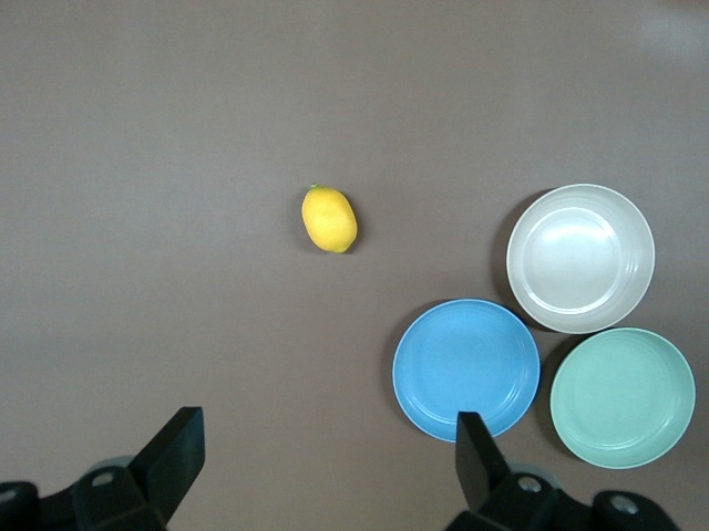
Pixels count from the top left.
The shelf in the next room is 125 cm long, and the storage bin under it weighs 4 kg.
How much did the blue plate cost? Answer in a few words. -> Can't tell from the photo
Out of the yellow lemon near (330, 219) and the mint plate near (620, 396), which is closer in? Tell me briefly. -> Looks like the yellow lemon.
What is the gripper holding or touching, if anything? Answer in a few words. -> Nothing, it's empty
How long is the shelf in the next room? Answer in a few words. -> 125 cm
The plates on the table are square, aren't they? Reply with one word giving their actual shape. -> Round
